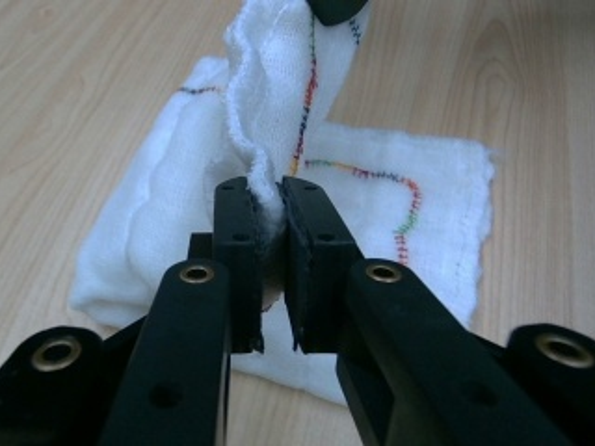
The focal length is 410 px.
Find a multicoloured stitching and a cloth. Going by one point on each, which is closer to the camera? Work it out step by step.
Multicoloured stitching: pixel (359, 171), depth ≈ 20.0 cm
Cloth: pixel (242, 125), depth ≈ 9.7 cm
Comparison: 9.7 < 20.0
Closer: cloth
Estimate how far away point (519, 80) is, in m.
0.223
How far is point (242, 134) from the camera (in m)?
0.096
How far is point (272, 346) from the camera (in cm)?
15.6
